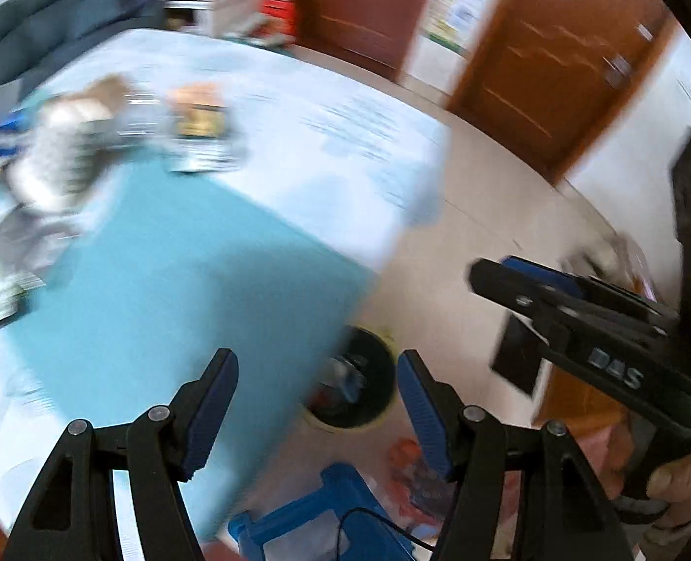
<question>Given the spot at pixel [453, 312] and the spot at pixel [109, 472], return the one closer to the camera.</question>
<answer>The spot at pixel [109, 472] sits closer.</answer>
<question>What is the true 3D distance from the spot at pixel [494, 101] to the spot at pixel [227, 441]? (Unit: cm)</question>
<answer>I get 217.9 centimetres.</answer>
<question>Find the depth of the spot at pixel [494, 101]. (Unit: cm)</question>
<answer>I'd say 156.6 centimetres.</answer>
